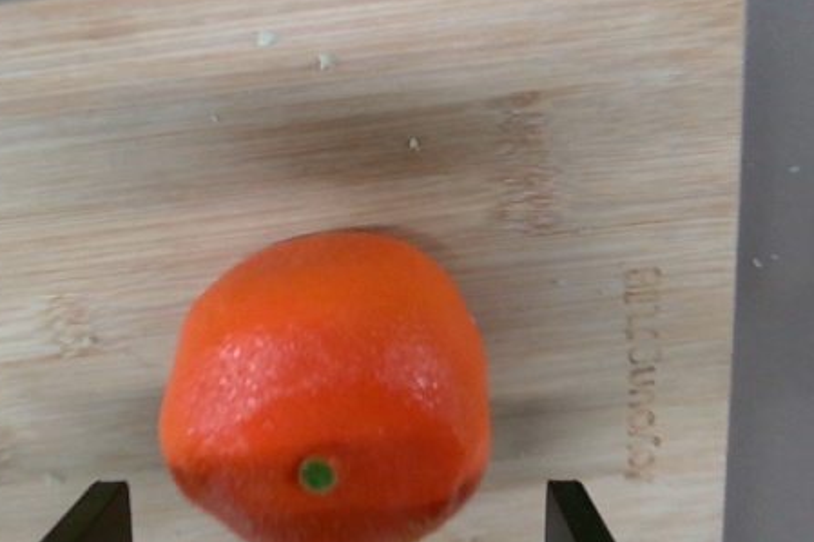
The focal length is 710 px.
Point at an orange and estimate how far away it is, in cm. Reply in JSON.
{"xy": [329, 423], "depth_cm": 13.2}
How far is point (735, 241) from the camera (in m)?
0.185
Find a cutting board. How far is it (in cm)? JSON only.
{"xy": [38, 169], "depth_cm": 17.1}
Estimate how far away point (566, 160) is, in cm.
17.6
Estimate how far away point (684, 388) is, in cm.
19.8
